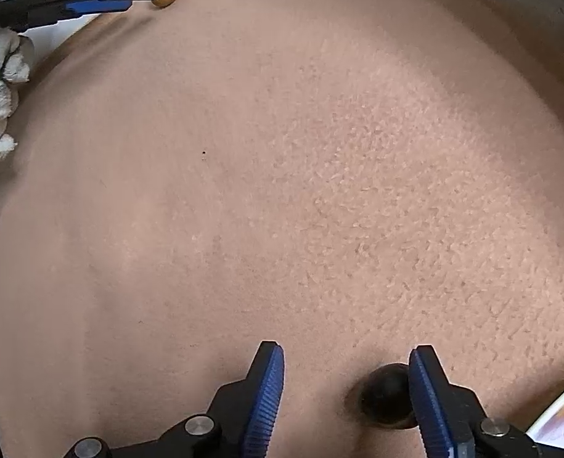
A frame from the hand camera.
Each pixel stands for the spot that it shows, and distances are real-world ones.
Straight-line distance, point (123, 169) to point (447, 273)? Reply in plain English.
Point (447, 273) lies at a distance from point (123, 169) of about 18.9 centimetres.
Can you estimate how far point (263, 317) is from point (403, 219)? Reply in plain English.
The actual distance between point (403, 219) and point (263, 317) is close to 7.3 centimetres.
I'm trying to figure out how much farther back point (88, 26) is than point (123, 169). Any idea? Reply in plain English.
How much farther point (88, 26) is than point (123, 169) from the camera: 8.0 centimetres.
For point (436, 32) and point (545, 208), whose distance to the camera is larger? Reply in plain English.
Of point (436, 32) and point (545, 208), the more distant from the viewpoint is point (436, 32).
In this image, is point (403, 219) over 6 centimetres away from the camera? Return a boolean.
True
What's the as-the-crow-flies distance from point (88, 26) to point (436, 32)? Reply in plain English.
The distance from point (88, 26) to point (436, 32) is 31.3 centimetres.
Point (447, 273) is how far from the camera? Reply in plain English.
Point (447, 273) has a depth from the camera of 14.2 centimetres.
